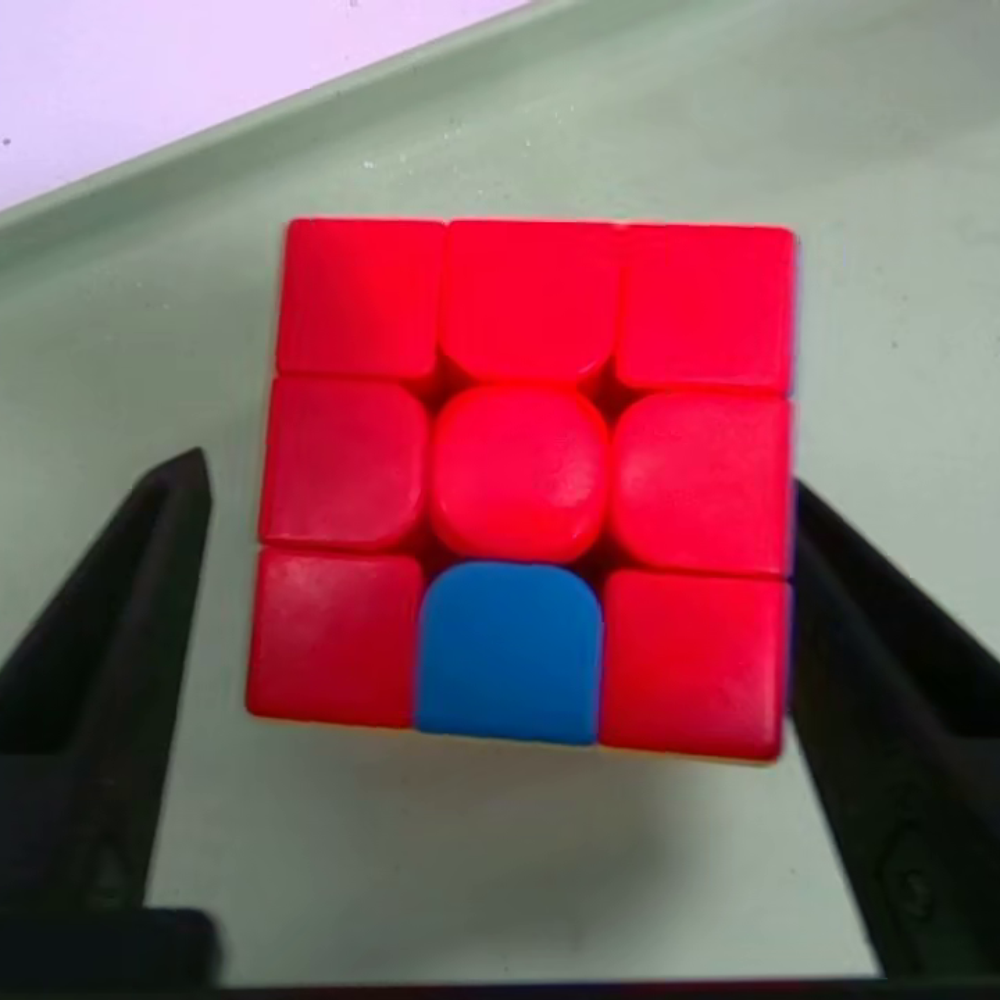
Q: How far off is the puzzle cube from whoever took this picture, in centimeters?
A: 9.6
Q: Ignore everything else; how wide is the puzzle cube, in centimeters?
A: 5.6
